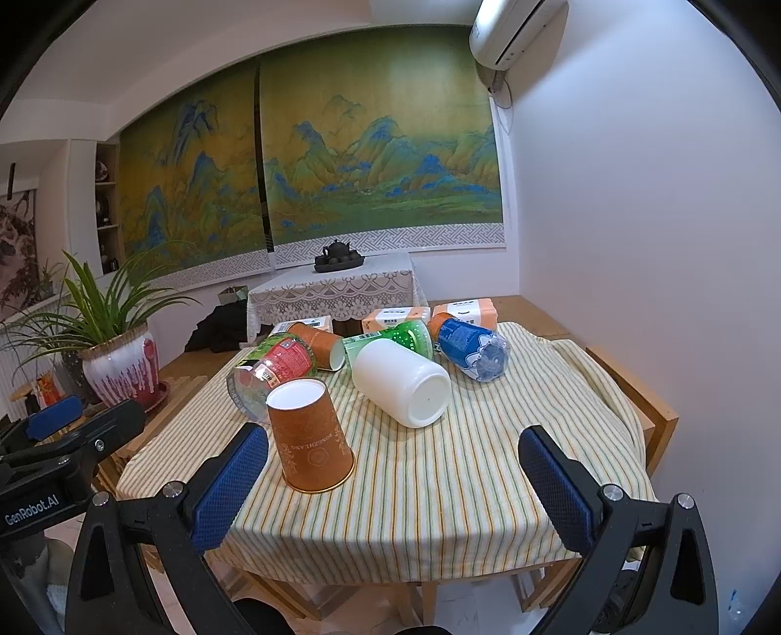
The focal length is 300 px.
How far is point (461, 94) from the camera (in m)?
1.393
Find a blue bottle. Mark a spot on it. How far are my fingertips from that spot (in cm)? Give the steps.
Where the fingertips would meet: at (394, 421), depth ≈ 12.9 cm
Blue bottle: at (471, 352), depth ≈ 35.9 cm
Forward = object depth - fingertip depth = 35.9 - 12.9 = 23.0 cm
Right of the fingertips ≈ 9.6 cm
Down from the fingertips ≈ -1.9 cm
Distance = √(forward² + right² + down²) = √(23.0² + 9.6² + (-1.9)²) = 25.0 cm
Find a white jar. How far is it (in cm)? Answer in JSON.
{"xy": [403, 381], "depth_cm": 28.3}
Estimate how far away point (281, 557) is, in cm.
20.0
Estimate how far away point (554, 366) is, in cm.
38.8
